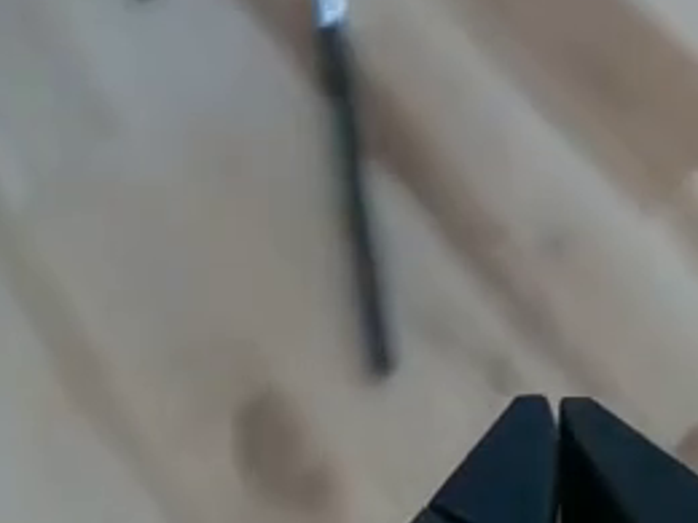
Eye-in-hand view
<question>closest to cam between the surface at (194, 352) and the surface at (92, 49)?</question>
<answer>The surface at (194, 352).</answer>
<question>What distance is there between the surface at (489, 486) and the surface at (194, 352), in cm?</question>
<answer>16.3 centimetres.</answer>
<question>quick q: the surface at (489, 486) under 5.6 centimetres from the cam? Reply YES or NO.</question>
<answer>NO.</answer>
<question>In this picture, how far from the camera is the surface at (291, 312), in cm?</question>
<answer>22.9 centimetres.</answer>
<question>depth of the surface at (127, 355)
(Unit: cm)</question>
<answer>23.5 centimetres.</answer>
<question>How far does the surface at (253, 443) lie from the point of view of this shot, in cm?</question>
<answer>21.8 centimetres.</answer>
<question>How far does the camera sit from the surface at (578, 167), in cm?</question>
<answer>22.4 centimetres.</answer>
